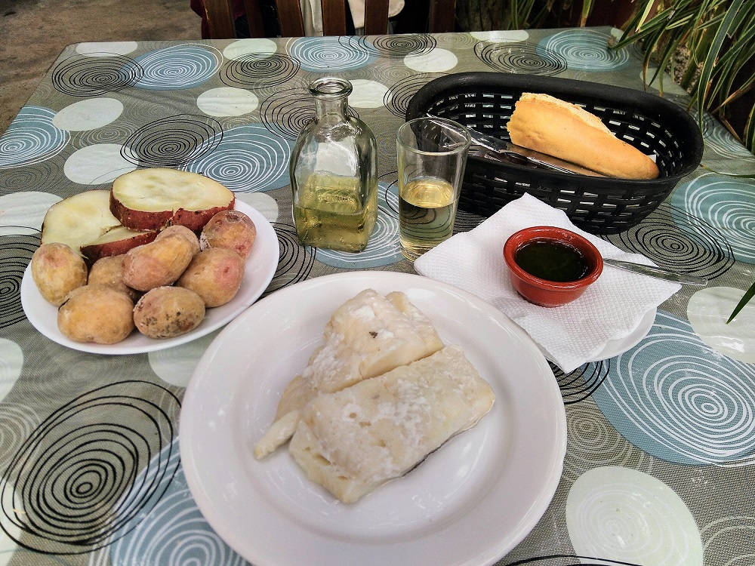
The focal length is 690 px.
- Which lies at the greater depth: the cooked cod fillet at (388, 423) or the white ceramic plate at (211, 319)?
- The white ceramic plate.
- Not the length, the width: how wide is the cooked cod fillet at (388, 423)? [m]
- 0.057 metres.
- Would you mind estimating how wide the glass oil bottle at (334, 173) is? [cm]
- 6.6 centimetres.
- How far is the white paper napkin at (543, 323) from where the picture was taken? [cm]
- 47.7 centimetres.
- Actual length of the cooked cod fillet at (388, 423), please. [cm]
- 11.3 centimetres.
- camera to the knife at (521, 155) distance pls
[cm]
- 59.5 centimetres.
